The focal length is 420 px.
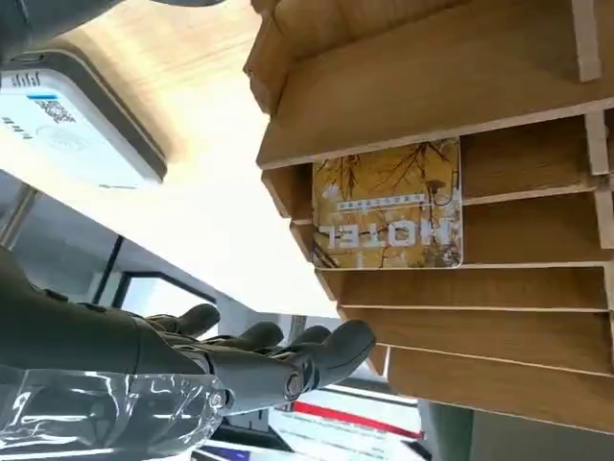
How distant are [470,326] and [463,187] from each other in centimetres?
8.0

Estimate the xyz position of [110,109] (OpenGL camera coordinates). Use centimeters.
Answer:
(-12.3, 7.6, -24.9)

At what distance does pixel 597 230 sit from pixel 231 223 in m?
0.325

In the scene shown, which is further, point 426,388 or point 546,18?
point 426,388

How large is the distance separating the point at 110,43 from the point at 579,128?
22.1cm

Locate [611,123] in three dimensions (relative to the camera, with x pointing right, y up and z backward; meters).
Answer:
(0.079, 0.028, -0.116)

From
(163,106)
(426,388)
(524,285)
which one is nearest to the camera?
(524,285)

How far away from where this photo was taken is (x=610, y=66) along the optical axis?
9.8cm

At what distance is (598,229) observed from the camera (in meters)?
0.128

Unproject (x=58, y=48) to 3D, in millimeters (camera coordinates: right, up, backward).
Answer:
(-143, 105, -225)

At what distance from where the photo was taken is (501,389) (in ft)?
0.614

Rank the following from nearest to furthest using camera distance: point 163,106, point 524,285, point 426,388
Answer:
point 524,285 < point 426,388 < point 163,106

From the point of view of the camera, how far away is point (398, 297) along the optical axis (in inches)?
7.00

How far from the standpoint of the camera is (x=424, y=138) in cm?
11.7

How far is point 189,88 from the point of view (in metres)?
0.243

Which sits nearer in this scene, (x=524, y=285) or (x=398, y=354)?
(x=524, y=285)

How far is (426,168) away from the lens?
0.134m

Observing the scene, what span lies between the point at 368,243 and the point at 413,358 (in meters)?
0.098

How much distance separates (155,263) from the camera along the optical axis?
3.395 m

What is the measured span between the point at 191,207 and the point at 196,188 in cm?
4.6

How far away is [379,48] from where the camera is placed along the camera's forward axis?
147mm

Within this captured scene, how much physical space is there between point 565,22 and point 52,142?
11.31 inches
